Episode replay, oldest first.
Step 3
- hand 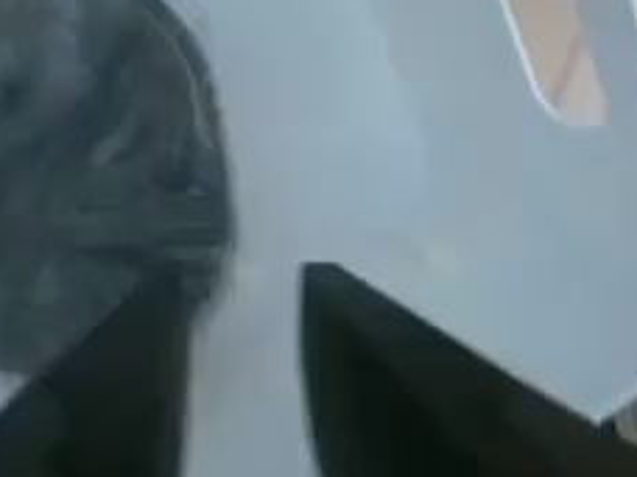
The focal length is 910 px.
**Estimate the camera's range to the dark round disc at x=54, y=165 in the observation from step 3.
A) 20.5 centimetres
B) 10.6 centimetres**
A

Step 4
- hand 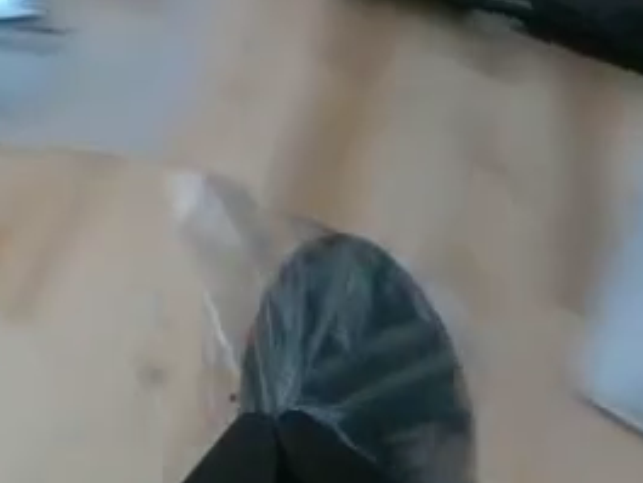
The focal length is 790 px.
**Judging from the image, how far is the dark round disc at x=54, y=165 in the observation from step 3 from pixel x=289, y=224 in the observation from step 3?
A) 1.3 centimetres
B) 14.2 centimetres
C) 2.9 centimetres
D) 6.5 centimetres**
D

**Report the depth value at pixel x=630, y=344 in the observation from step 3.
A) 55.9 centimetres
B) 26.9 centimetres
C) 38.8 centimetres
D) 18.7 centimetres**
D

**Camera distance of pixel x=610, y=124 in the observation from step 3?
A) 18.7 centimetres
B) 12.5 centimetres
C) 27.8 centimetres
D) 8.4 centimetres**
A

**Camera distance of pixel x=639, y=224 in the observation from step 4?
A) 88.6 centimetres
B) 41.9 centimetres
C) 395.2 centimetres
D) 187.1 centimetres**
B

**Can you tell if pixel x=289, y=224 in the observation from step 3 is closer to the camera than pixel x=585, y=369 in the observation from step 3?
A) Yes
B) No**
B

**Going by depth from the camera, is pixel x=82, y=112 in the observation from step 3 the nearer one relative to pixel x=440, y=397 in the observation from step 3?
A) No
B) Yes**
A

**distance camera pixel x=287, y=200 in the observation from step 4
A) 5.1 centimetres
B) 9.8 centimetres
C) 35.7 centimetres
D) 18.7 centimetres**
C

